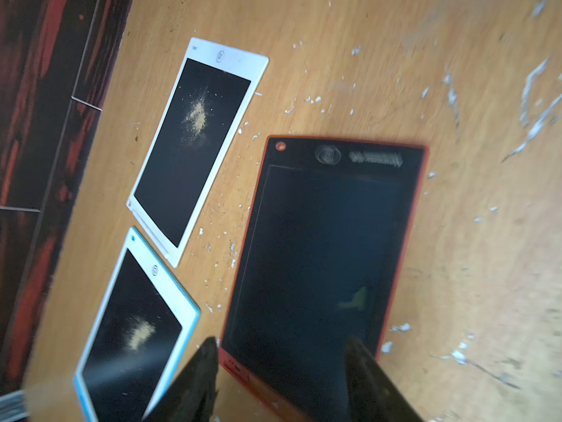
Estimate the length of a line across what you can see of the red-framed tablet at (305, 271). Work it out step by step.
Physical size ≈ 13.3 cm
Opposite edges: (241, 256), (392, 293)
Apparent size = √((392 - 241)² + (293 - 256)²) = 155 px
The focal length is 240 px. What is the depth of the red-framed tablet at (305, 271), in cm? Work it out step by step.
Depth = focal length · physical size / apparent size = 240 · 13.3 / 155 = 20.6 cm
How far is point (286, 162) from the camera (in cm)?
21.7
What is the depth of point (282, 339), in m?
0.203
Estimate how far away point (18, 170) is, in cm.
42.9
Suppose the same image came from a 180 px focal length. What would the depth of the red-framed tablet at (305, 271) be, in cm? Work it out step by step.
Depth = focal length · physical size / apparent size = 180 · 13.3 / 155 = 15.4 cm
